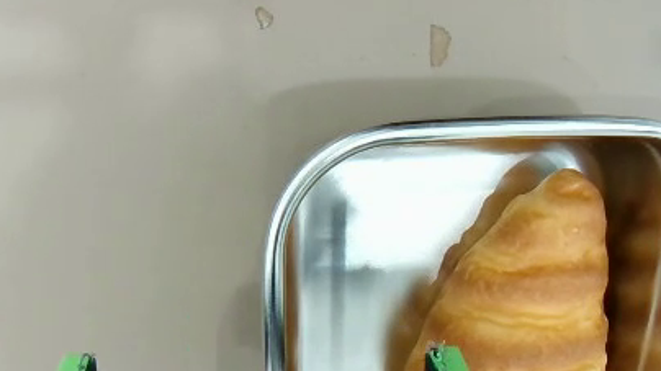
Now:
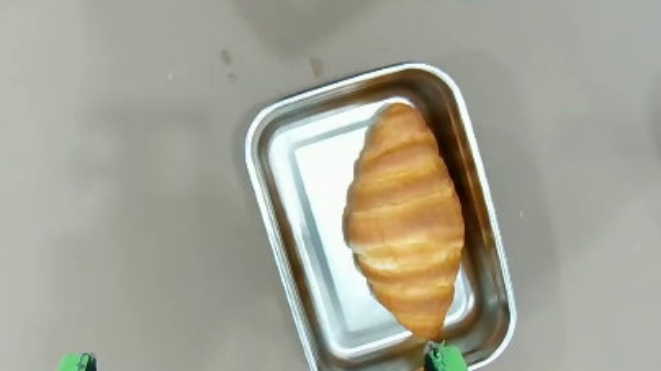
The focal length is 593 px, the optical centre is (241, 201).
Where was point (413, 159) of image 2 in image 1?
[575, 299]
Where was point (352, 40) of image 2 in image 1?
[516, 18]
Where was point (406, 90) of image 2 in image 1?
[600, 159]
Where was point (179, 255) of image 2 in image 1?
[73, 331]
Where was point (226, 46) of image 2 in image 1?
out of view
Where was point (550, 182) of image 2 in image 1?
out of view
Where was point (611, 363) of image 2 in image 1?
out of view
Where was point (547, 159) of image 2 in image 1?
out of view
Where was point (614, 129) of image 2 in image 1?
out of view
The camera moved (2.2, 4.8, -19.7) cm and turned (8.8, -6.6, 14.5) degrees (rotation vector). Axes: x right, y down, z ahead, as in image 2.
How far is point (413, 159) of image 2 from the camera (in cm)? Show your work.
In image 1: (575, 299)
Lens distortion: too large to triangulate
Depth: about 33.6 cm
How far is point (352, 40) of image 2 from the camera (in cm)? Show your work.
In image 1: (516, 18)
Lens distortion: too large to triangulate
Depth: about 36.5 cm
